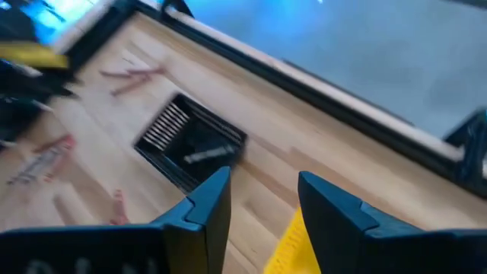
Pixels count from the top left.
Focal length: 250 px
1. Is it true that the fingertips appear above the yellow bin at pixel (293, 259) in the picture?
yes
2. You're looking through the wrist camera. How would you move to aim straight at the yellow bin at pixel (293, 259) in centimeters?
right: 4.5cm, down: 19.4cm
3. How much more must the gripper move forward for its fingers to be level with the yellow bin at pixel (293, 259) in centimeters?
13.8cm
